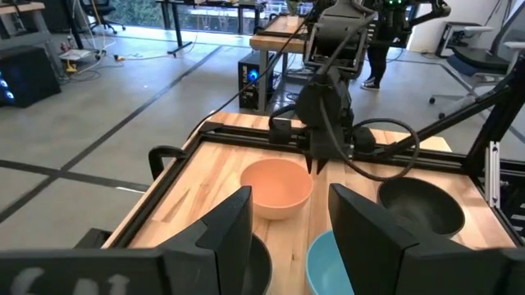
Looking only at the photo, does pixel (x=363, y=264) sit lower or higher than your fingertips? Lower.
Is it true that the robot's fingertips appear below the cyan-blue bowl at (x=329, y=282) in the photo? No.
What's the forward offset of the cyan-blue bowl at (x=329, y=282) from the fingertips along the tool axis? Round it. 0.23m.
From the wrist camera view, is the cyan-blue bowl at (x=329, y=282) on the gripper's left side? No.
